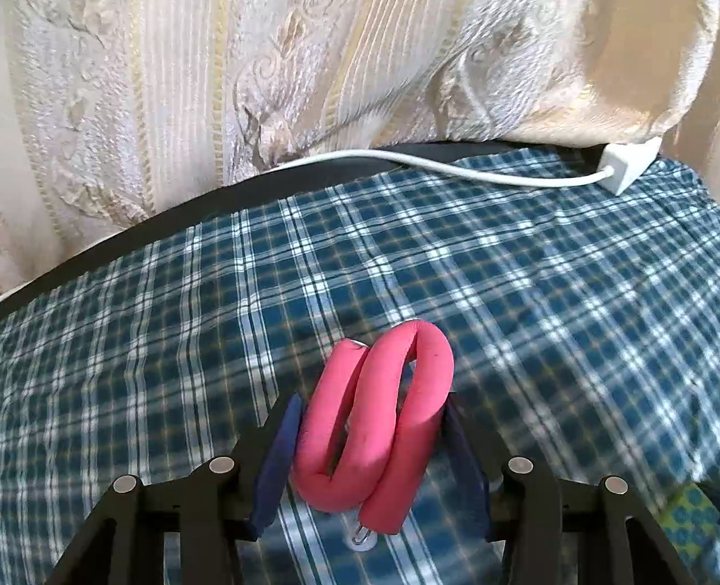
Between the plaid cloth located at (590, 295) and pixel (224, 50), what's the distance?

In the real scene, the plaid cloth located at (590, 295) and pixel (224, 50) are separated by 288 mm, point to point.

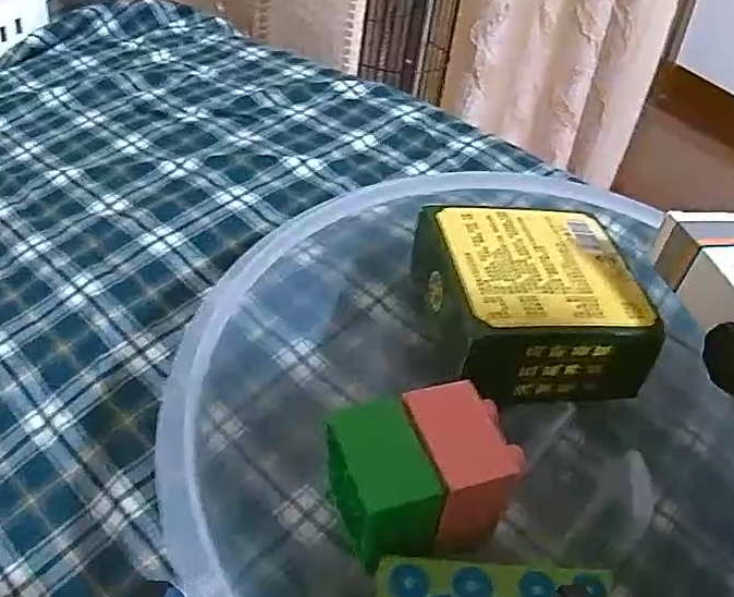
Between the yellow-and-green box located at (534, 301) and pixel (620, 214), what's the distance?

In the real scene, the yellow-and-green box located at (534, 301) and pixel (620, 214) are separated by 81 mm, point to point.

